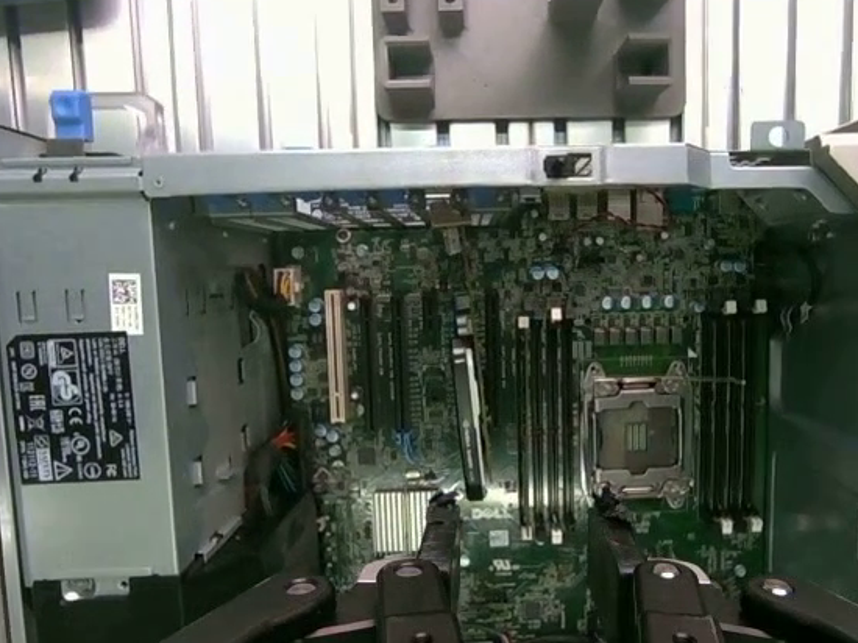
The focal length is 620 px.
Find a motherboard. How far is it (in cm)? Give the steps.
Position in the image: (554, 350)
Edges: (312, 431), (761, 392)
Span in pixels = √((761 − 312)² + (431 − 392)²) = 451 px
Physical span ≈ 30.3 cm
Distance = focal length × physical span / span in pixels = 620 × 30.3 / 451 = 41.7 cm
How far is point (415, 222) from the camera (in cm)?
37.8
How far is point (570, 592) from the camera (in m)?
0.428
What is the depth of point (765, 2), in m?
0.416
